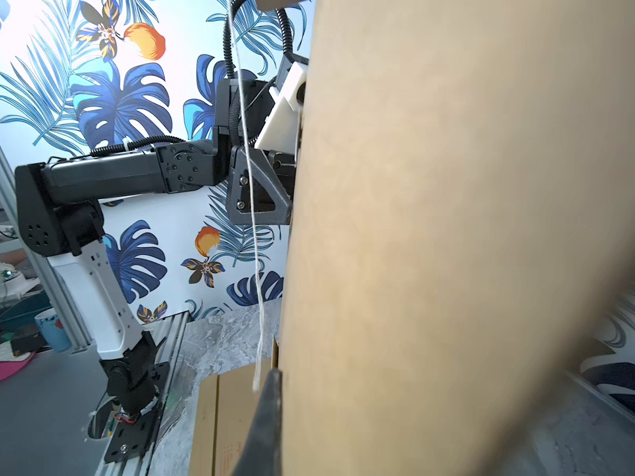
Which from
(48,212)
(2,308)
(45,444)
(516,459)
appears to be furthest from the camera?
(2,308)

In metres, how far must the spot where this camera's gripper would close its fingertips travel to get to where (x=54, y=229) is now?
0.432

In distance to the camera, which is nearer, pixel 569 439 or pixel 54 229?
pixel 54 229

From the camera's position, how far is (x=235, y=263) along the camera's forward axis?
0.805m

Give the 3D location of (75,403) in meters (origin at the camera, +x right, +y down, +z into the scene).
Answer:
(-0.529, 0.338, 0.527)

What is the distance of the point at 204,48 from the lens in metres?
0.615

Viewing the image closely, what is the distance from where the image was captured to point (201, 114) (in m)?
0.654

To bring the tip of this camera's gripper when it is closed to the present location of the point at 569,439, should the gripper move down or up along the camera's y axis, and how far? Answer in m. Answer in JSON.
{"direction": "down", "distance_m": 0.219}

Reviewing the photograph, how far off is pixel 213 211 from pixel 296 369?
72.0cm

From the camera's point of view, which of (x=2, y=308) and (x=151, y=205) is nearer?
(x=151, y=205)

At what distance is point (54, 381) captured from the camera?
22.96 inches

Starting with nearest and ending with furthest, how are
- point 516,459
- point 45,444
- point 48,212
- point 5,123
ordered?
point 48,212 → point 516,459 → point 45,444 → point 5,123

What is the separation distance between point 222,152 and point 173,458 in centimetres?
47.6

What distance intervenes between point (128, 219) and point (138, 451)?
0.499m

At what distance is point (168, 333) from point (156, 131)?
0.517 m

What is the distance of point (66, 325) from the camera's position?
652mm

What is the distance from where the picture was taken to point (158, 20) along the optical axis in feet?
1.863

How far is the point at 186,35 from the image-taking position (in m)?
0.594

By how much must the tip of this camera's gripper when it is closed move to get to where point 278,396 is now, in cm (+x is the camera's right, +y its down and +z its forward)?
(-0.1, -0.6, -1.8)

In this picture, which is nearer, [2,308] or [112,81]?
[112,81]

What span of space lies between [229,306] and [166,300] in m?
0.190

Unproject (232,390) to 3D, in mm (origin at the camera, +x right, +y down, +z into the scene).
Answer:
(-177, 294, 537)

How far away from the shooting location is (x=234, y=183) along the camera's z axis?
0.263 m

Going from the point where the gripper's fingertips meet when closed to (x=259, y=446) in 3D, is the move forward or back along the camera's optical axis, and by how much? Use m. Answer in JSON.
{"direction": "back", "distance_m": 0.034}

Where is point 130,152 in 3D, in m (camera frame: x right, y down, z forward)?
(-0.253, -0.108, 0.331)

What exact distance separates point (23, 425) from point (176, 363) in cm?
30.1

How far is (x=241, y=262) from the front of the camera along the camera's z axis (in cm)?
81.0
